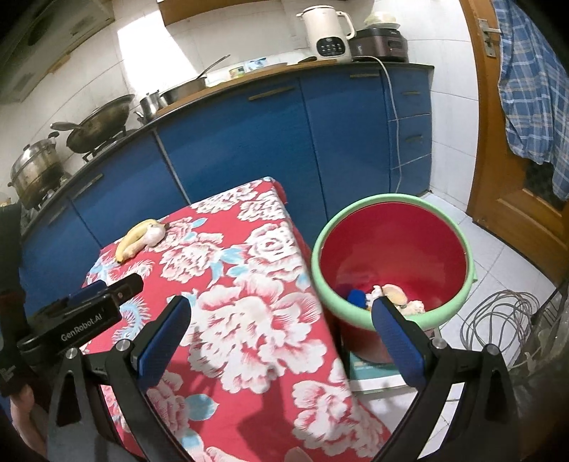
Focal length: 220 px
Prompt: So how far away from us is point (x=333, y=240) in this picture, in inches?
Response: about 14.2 in

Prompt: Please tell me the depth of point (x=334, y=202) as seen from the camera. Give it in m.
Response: about 0.889 m

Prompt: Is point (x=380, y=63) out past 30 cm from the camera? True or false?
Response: true

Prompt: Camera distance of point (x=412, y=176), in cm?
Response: about 100.7 cm

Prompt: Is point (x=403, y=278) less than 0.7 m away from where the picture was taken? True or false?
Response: true

